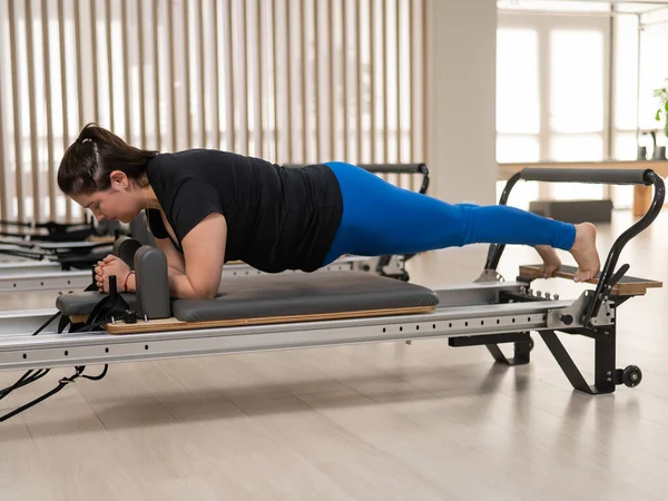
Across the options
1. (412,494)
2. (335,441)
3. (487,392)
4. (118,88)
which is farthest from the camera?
(118,88)

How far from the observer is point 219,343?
84.9 inches

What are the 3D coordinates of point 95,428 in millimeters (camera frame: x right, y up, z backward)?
(-572, -425, -2268)

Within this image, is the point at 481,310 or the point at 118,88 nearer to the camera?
the point at 481,310

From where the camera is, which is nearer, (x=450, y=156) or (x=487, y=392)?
(x=487, y=392)

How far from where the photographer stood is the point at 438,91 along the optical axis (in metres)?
6.61

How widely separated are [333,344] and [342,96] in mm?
4500

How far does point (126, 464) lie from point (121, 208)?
2.00 feet

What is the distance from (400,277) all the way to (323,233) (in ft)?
5.11

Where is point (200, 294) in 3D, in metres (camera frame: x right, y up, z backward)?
(-0.31, -0.10, -2.22)

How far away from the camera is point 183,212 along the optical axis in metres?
2.15

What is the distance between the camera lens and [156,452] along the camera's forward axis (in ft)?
6.75

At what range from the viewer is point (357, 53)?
21.5 feet

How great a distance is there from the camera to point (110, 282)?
221 centimetres

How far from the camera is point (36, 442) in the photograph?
85.0 inches

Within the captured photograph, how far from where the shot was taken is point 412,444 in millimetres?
2082

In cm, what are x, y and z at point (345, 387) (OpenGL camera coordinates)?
(3, -38, -263)

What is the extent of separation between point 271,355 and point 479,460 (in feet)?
4.09

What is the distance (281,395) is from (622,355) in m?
1.15

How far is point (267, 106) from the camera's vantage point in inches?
253

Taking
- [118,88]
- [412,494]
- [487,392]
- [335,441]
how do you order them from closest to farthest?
[412,494] → [335,441] → [487,392] → [118,88]

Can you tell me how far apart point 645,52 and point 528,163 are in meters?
2.82

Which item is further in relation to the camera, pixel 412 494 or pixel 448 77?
pixel 448 77
